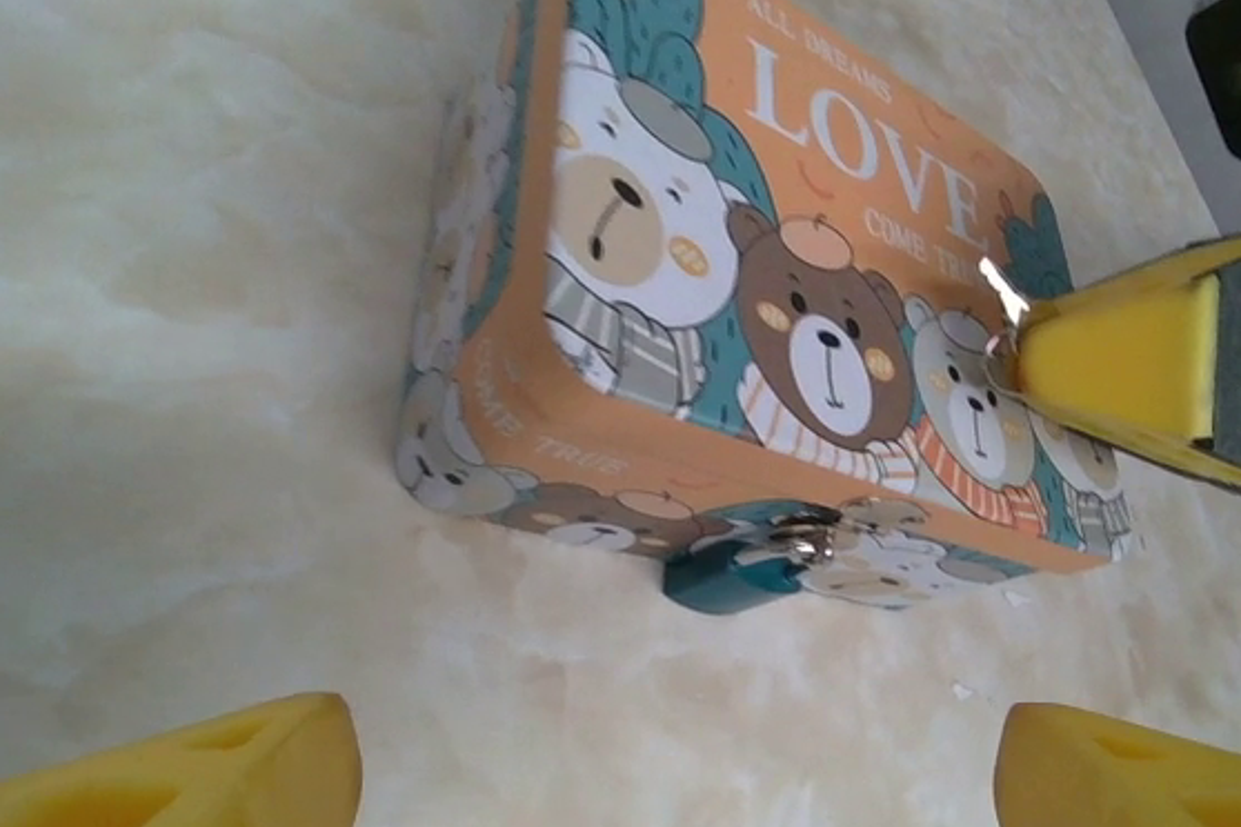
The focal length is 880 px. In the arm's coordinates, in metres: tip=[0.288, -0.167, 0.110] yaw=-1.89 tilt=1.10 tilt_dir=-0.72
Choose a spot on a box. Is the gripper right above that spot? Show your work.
Box: at (908, 176)
Spot straight below the gripper: (361, 811)
Gap right in the picture ≈ 0.087 m
Gap up in the picture ≈ 0.149 m
Picture right, in the arm's axes = (cos(yaw), sin(yaw)) = (cos(-1.89), sin(-1.89)) = (-0.314, -0.949)
Picture up, in the arm's axes = (-sin(yaw), cos(yaw)) = (0.949, -0.314)
Move = gap right · picture right + gap up · picture up = 0.087 · (-0.314, -0.949) + 0.149 · (0.949, -0.314) = (0.114, -0.129) m
Goal = tip + move = (0.288, -0.167) + (0.114, -0.129) = (0.402, -0.296) m
Distance to move = √(0.114² + (-0.129)²) = 0.172 m
Lined up (within 0.02 m)? 0.172 ≥ 0.02, so no
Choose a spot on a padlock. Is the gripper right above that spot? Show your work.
Padlock: at (728, 581)
Spot straight below the gripper: (361, 811)
Gap right in the picture ≈ 0.067 m
Gap up in the picture ≈ 0.052 m
Picture right, in the arm's axes = (cos(yaw), sin(yaw)) = (cos(-1.89), sin(-1.89)) = (-0.314, -0.949)
Picture up, in the arm's axes = (-sin(yaw), cos(yaw)) = (0.949, -0.314)
Move = gap right · picture right + gap up · picture up = 0.067 · (-0.314, -0.949) + 0.052 · (0.949, -0.314) = (0.028, -0.080) m
Goal = tip + move = (0.288, -0.167) + (0.028, -0.080) = (0.316, -0.247) m
Distance to move = √(0.028² + (-0.080)²) = 0.085 m
Lined up (within 0.02 m)? 0.085 ≥ 0.02, so no
